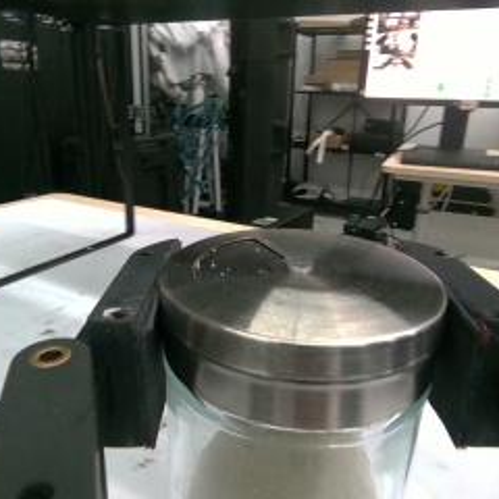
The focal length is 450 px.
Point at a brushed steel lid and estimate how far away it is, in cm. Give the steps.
Pixel: (302, 312)
Endpoints: (165, 329), (437, 329)
Size in the image = 437 - 165 = 272 px
Actual size: about 4.5 cm
Depth = focal length * actual size / size in the image = 450 * 4.5 / 272 = 7.4 cm
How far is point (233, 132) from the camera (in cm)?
245.1
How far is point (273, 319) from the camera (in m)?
0.070
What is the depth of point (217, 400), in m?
0.071
